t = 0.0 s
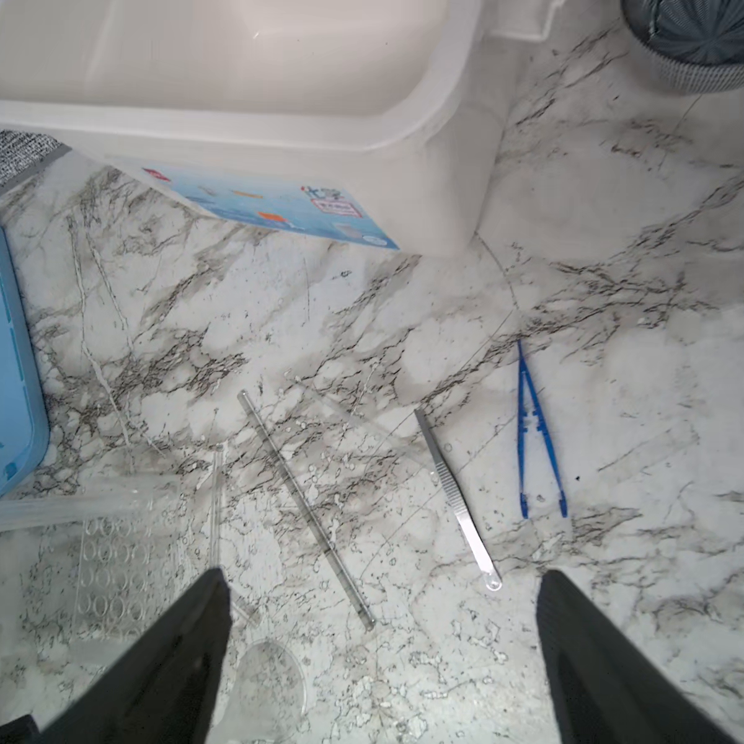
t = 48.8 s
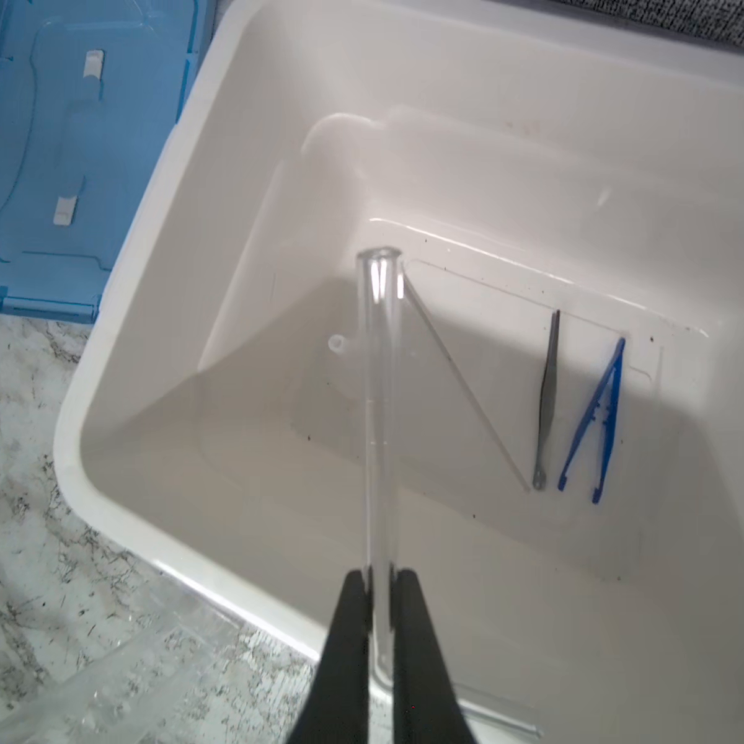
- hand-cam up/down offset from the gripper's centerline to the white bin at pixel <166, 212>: Up 5.9cm.
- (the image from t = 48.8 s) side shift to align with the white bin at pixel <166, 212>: Left 8.9cm.
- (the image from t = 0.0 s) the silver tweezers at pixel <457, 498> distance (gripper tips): 19.1cm.
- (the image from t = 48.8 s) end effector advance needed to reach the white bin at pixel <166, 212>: 12.2cm.
